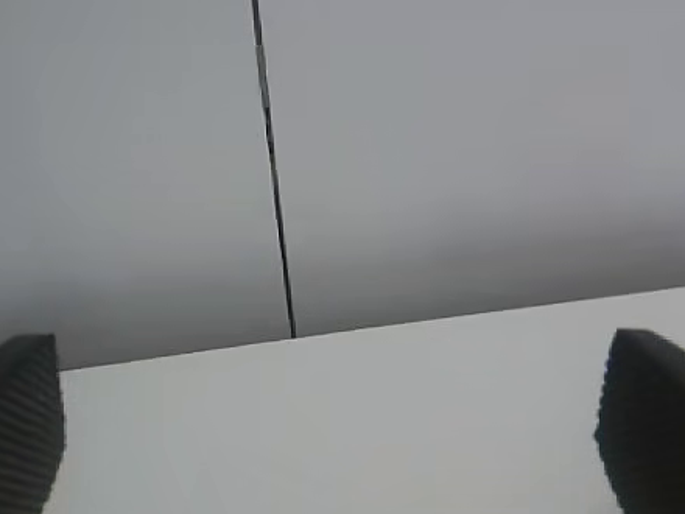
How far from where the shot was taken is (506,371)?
1.745 ft

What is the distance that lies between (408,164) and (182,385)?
0.716 ft

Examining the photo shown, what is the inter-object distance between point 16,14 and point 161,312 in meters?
0.252

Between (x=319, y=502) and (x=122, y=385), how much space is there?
0.525 ft

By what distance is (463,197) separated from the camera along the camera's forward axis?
60.5 cm

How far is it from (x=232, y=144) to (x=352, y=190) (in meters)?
0.097

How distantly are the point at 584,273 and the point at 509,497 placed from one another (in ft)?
0.887

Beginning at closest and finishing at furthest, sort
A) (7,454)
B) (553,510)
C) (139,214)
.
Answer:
1. (7,454)
2. (553,510)
3. (139,214)

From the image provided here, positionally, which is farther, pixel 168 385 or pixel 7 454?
pixel 168 385

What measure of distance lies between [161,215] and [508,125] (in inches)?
10.04

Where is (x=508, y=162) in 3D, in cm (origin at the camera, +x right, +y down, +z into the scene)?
(12.2, -7.0, 59.2)

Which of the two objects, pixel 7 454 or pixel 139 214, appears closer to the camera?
pixel 7 454

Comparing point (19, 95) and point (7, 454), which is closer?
point (7, 454)

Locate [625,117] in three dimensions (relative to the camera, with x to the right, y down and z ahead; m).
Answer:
(0.206, -0.102, 0.583)

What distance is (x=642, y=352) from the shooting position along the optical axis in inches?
4.44

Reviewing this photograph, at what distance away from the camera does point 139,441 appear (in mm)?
505

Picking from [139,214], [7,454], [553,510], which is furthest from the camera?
[139,214]

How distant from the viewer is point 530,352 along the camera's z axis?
1.780 feet

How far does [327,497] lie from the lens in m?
0.470

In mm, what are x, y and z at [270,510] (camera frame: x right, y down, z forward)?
(-41, 142, 465)

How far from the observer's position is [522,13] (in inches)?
20.20

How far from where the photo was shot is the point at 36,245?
56.8cm

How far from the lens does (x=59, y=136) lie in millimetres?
515
